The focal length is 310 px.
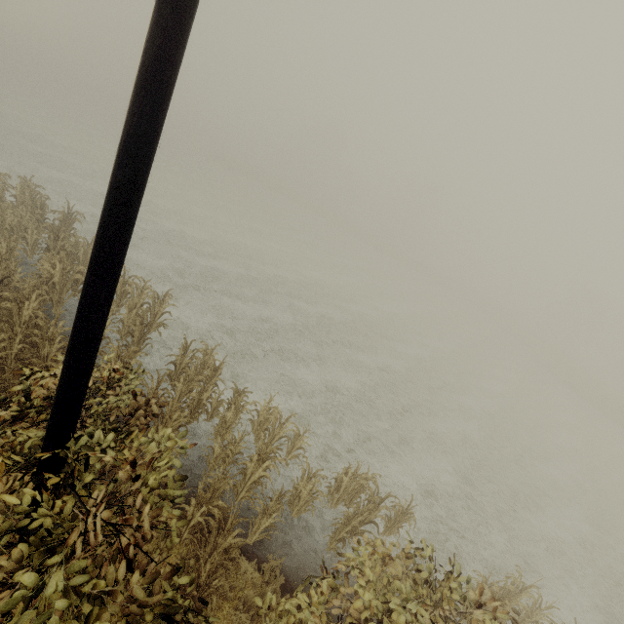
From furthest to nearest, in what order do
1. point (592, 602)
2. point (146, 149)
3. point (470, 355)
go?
point (470, 355), point (592, 602), point (146, 149)

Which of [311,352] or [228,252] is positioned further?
[228,252]

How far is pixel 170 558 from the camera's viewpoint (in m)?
5.92

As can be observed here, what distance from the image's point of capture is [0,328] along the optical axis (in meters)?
7.79

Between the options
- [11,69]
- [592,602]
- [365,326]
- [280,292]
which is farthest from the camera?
[11,69]

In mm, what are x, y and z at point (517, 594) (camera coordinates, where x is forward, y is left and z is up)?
(7422, -4882, -6714)

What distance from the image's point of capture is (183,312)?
13273 millimetres

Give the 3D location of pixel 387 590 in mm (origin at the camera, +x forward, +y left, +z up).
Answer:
(4895, -1185, -4367)

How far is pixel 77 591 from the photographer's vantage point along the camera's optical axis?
9.27 feet

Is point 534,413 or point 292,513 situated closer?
point 292,513

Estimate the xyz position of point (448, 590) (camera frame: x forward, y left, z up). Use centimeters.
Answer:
(461, -201, -412)

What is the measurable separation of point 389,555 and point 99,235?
6036 millimetres

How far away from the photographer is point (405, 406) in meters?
15.0

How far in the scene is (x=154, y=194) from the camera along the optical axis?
1030 inches

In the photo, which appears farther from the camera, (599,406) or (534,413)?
(599,406)

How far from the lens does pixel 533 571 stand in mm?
9922

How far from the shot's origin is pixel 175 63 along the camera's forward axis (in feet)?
7.21

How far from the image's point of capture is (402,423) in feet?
44.8
